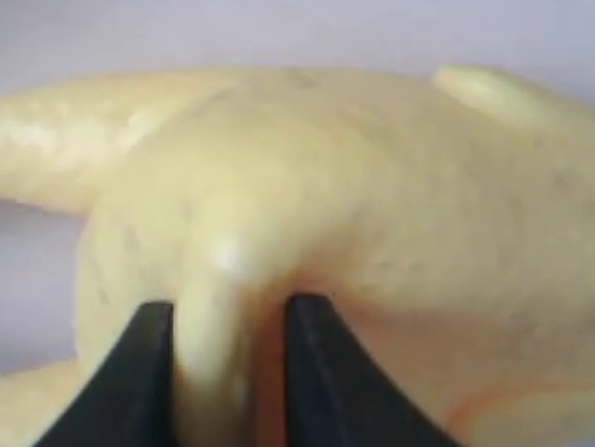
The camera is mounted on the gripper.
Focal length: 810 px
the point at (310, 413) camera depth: 3.6in
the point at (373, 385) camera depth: 3.7in
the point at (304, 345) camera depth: 4.0in
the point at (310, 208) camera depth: 4.4in
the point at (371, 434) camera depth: 3.3in
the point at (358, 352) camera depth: 4.0in
